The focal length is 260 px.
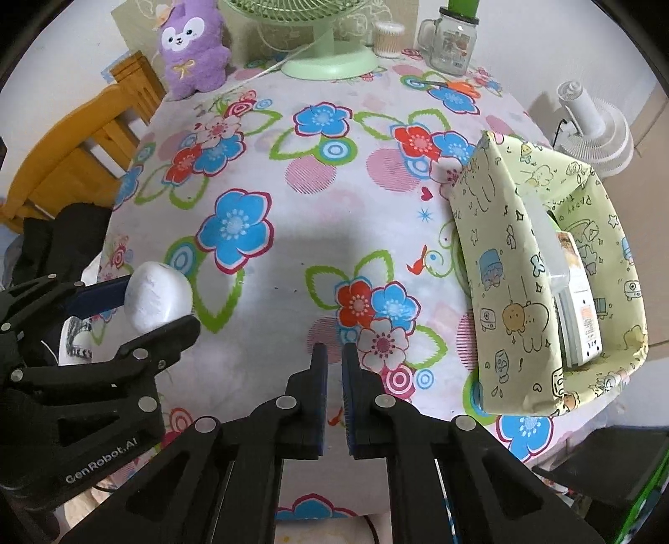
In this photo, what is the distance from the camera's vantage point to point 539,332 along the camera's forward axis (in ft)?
0.358

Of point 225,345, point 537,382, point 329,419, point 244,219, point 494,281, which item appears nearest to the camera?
point 537,382

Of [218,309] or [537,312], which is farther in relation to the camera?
[218,309]

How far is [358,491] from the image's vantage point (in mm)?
164

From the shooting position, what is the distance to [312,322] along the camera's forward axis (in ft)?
0.685

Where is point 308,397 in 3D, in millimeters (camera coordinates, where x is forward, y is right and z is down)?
(81, -8, 37)

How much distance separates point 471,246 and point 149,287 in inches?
9.24

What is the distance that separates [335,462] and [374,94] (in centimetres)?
44.3

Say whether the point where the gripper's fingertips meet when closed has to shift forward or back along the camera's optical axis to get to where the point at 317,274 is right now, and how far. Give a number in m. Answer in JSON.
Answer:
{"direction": "forward", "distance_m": 0.091}

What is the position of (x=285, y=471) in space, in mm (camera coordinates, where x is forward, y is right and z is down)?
(172, -39, 154)

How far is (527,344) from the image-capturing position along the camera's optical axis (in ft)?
0.393

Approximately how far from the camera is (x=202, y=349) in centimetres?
20.6

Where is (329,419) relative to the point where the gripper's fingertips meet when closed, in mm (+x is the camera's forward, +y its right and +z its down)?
(57, -4, 69)

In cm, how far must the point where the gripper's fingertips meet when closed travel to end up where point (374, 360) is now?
7.8

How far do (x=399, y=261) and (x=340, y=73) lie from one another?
0.337 meters

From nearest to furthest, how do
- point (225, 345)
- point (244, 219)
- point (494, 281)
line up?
point (494, 281) < point (225, 345) < point (244, 219)

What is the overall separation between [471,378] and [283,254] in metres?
0.198

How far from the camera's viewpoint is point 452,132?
26.8 cm

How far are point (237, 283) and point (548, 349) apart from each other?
240 mm

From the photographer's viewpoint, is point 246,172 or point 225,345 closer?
point 225,345

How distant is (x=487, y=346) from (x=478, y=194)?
0.388ft

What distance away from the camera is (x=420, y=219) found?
23.1 cm

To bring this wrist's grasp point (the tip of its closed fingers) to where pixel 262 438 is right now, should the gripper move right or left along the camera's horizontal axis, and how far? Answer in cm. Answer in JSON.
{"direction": "left", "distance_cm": 2.0}

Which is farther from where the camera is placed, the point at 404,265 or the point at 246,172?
the point at 246,172

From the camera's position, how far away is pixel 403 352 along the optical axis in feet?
0.649

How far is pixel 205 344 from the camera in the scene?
20.7 centimetres

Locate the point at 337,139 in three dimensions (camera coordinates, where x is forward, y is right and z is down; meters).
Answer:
(0.268, 0.006, -0.173)
